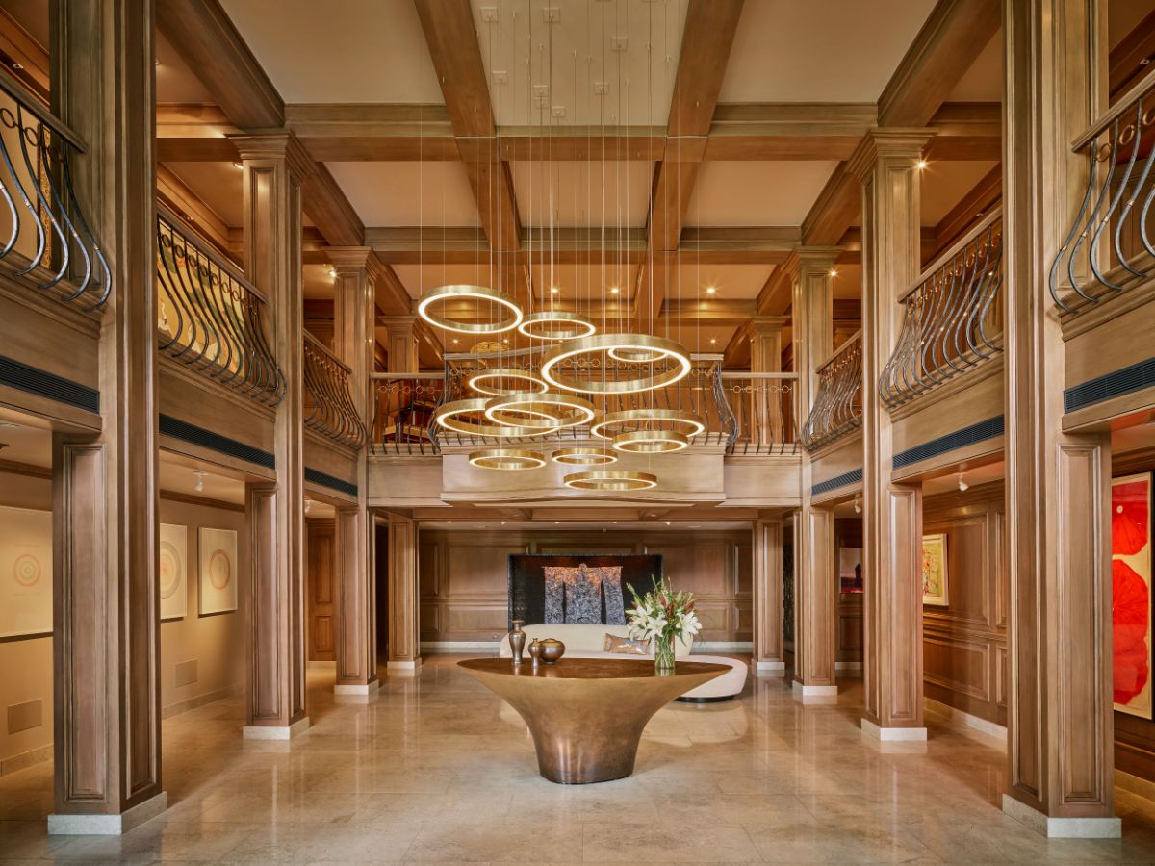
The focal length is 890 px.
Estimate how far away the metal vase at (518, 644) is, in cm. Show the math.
Endpoints: (516, 619), (518, 664)
Real size ≈ 35.7 cm
Size in pixels = sqrt((518 - 516)^2 + (664 - 619)^2) = 45 px
Distance from the camera = focal length * real size / size in pixels = 890 * 35.7 / 45 = 706.1 cm
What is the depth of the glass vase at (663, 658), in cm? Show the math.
Endpoints: (663, 635), (665, 676)
Real size ≈ 30.9 cm
Size in pixels = sqrt((665 - 663)^2 + (676 - 635)^2) = 41 px
Distance from the camera = focal length * real size / size in pixels = 890 * 30.9 / 41 = 670.8 cm
